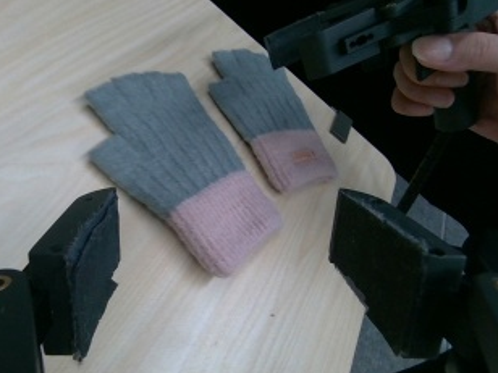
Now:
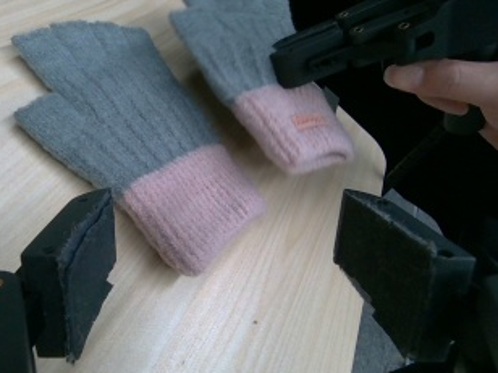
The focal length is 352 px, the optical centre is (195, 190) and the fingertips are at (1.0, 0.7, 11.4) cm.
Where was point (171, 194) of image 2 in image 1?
[206, 214]
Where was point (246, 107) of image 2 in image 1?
[257, 148]
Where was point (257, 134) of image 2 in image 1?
[265, 168]
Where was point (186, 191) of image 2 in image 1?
[218, 211]
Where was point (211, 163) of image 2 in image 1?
[237, 188]
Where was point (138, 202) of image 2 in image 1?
[182, 221]
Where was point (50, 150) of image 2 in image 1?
[116, 181]
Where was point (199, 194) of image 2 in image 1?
[228, 213]
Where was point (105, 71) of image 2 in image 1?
[153, 114]
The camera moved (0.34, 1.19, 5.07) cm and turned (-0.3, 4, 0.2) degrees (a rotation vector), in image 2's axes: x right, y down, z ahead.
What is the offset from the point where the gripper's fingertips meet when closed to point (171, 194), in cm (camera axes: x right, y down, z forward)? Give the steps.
Same point in image 1: (206, 214)
Lens distortion: small
With the camera's turn undone = (206, 214) rotated by (0.3, -4, -0.2) degrees = (181, 212)
Disparity in y = 212 - 194 = 18 px
Pixels from centre = 212 - 190 = 22 px
Depth = (focal length * move down - pixels from centre * move ahead) / disparity = (352 * 1.19 - 22 * 5.07) / 18 = (418.88 - 111.54) / 18 = 307.34 / 18 = 17.1 cm
Right of the camera = (x - centre x) * depth / focal length = (171 - 195) * 17.1 / 352 = -1.2 cm
Down from the camera = (y - centre y) * depth / focal length = (194 - 190) * 17.1 / 352 = 0.2 cm
From the fingertips = (right, down, depth) - fingertips = (-1.2, 0.2, 17.1) - (1.0, 0.7, 11.4) = (-2.2, -0.5, 5.7) cm
Would the fingertips close on that exact spot? no
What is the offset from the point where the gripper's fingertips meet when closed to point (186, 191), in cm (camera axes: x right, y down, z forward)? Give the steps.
Same point in image 1: (218, 211)
Lens distortion: small
With the camera's turn undone = (218, 211) rotated by (0.3, -4, -0.2) degrees = (193, 209)
Disparity in y = 209 - 191 = 18 px
Pixels from centre = 209 - 190 = 19 px
Depth = (focal length * move down - pixels from centre * move ahead) / disparity = (352 * 1.19 - 19 * 5.07) / 18 = (418.88 - 96.33) / 18 = 322.55 / 18 = 17.9 cm
Right of the camera = (x - centre x) * depth / focal length = (186 - 195) * 17.9 / 352 = -0.5 cm
Down from the camera = (y - centre y) * depth / focal length = (191 - 190) * 17.9 / 352 = 0.1 cm
From the fingertips = (right, down, depth) - fingertips = (-0.5, 0.1, 17.9) - (1.0, 0.7, 11.4) = (-1.5, -0.6, 6.5) cm
Would the fingertips close on that exact spot? no
